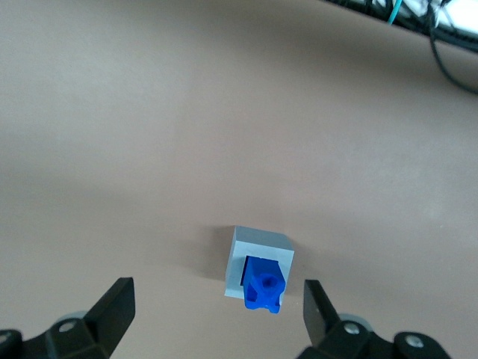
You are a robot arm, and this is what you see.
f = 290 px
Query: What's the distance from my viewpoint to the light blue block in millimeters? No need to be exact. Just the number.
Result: 434
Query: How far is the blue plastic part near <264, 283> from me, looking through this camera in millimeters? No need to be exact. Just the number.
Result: 379
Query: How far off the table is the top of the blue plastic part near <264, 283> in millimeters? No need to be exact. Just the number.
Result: 148
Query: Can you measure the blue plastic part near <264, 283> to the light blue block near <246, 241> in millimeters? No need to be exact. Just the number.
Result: 73
